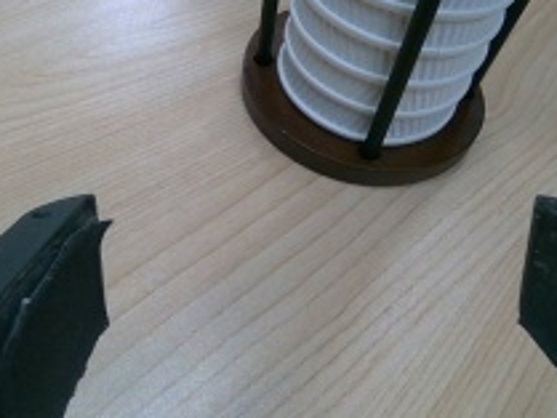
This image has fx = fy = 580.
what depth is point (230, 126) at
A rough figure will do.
9 inches.

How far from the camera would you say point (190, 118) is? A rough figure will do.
9 inches.

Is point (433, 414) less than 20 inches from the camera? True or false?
True.

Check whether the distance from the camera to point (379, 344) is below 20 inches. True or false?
True.

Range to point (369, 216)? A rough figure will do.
9 inches.

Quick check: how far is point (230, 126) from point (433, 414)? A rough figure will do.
5 inches.

